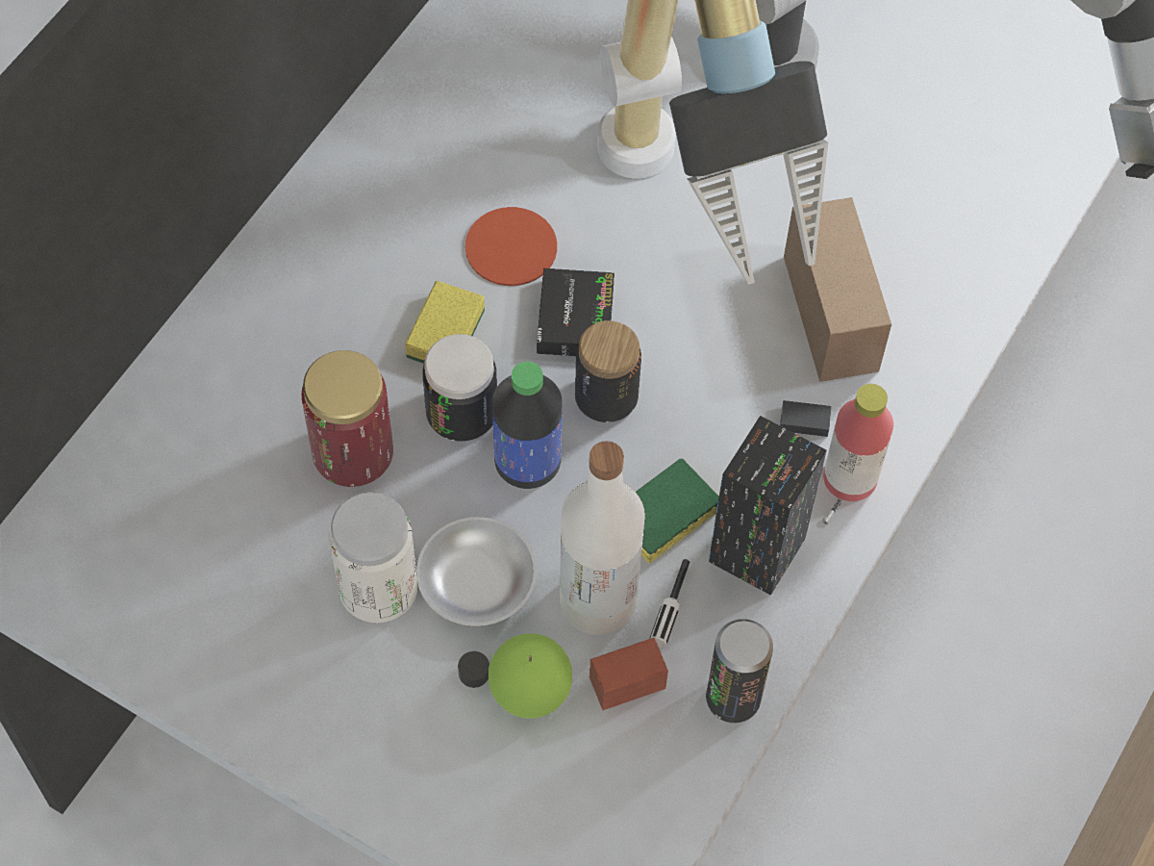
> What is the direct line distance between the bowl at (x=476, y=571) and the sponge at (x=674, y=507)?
Around 0.21m.
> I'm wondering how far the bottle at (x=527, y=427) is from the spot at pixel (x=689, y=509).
Around 0.19m.
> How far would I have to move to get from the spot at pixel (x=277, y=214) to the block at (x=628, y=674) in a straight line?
Around 0.67m.
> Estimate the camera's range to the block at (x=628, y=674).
Around 2.10m.
